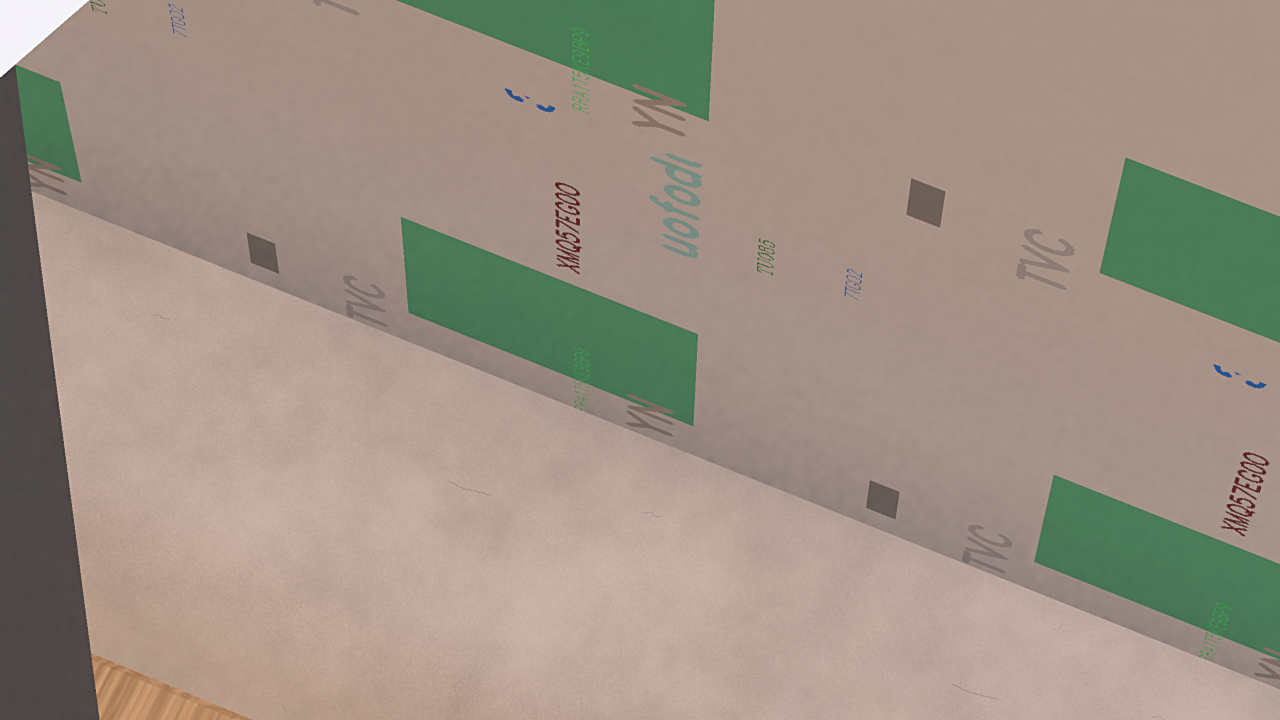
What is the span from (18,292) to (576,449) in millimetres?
1266

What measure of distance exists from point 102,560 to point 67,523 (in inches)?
46.84

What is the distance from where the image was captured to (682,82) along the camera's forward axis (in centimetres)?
149.4

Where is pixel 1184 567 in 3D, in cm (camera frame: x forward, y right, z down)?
(165.9, 18.4, 7.0)

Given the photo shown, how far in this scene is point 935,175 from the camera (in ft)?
4.851

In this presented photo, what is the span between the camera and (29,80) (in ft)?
5.585

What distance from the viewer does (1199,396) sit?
5.044ft

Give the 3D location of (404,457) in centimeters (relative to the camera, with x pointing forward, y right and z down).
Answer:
(175.1, -8.4, 3.5)

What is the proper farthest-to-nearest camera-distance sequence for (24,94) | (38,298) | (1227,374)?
(24,94)
(1227,374)
(38,298)

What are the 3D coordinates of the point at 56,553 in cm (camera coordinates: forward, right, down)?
(54.8, -6.5, 2.2)

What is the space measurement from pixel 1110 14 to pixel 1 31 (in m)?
0.986

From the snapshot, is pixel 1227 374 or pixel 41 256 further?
pixel 41 256

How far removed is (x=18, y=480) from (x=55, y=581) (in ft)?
0.139

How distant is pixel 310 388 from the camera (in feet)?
5.779

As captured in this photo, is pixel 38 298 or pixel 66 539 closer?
pixel 38 298

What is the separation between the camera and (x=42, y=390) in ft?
1.690

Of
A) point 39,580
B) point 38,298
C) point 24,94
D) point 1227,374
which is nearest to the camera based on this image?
point 38,298

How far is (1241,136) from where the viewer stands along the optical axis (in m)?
1.378

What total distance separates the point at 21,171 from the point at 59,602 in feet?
0.310

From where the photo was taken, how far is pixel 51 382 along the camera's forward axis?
0.520 metres

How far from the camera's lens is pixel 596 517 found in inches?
68.59

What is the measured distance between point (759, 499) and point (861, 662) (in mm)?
71

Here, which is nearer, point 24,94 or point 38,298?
point 38,298
